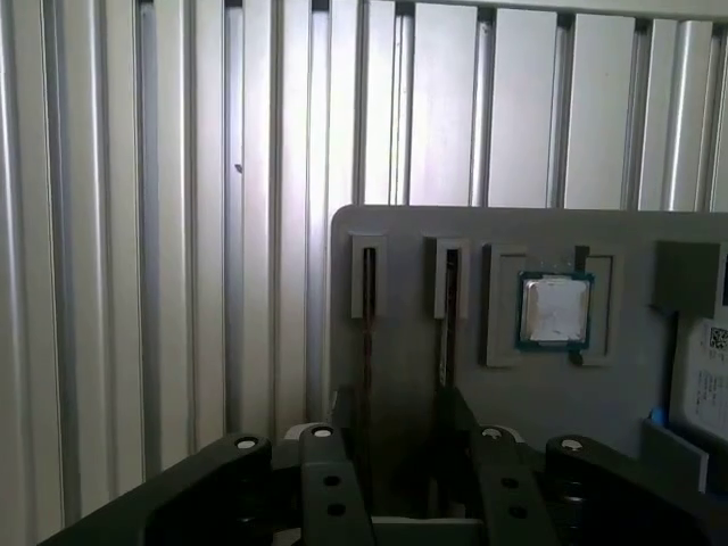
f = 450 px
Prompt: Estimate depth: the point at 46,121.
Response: 204 mm.

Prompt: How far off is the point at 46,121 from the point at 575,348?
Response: 270 mm.

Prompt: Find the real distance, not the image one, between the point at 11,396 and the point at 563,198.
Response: 287 mm.

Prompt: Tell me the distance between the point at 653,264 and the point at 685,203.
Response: 39 mm.

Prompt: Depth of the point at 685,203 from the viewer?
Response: 228 mm.

